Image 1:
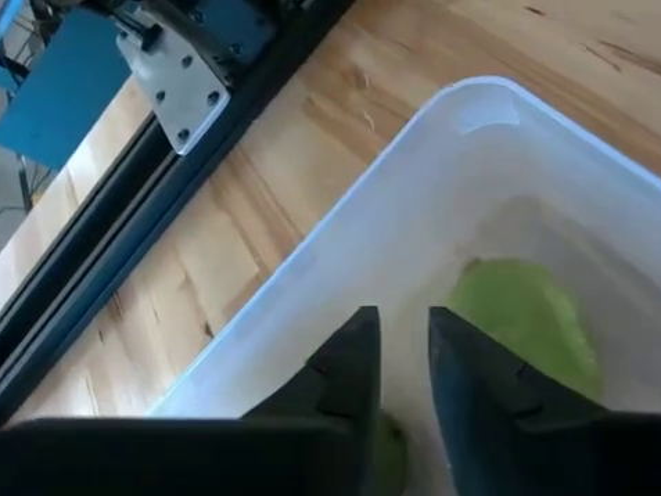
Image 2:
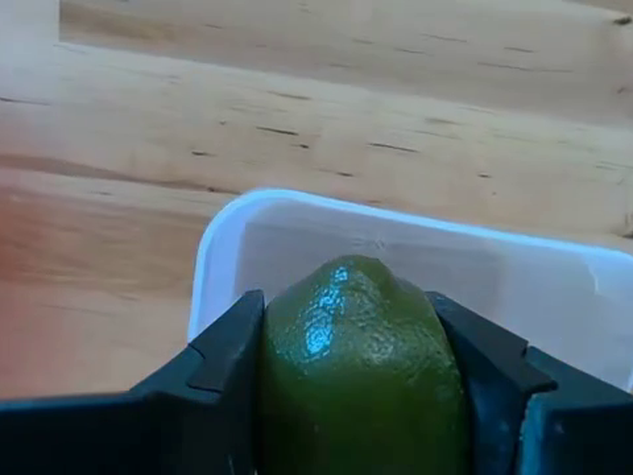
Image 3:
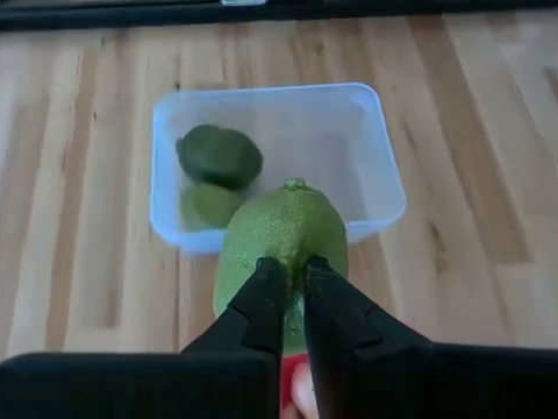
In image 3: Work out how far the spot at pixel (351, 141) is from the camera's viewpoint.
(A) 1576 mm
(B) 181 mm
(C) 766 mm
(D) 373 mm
(D) 373 mm
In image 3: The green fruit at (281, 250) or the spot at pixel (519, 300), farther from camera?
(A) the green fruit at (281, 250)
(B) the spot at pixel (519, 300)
(B) the spot at pixel (519, 300)
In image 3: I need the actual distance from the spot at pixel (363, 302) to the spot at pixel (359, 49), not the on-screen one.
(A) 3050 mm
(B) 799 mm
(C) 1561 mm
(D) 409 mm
(D) 409 mm
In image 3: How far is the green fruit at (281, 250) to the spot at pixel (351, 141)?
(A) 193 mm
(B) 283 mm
(B) 283 mm
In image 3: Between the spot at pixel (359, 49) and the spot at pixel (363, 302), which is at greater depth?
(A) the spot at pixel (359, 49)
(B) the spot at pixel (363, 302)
(A) the spot at pixel (359, 49)
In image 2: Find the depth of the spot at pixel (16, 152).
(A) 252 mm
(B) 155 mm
(B) 155 mm
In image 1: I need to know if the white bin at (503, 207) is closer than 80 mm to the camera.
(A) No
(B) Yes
(A) No
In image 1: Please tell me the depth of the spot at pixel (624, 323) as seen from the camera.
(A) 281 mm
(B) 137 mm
(B) 137 mm
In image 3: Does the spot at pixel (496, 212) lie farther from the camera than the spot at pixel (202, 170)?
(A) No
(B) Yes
(B) Yes
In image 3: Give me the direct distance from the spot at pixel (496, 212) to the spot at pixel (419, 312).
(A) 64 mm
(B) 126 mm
(B) 126 mm
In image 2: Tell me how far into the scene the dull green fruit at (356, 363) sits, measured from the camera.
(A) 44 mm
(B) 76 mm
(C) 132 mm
(B) 76 mm
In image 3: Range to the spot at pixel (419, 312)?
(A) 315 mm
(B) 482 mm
(A) 315 mm
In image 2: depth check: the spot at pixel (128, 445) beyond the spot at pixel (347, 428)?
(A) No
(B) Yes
(A) No
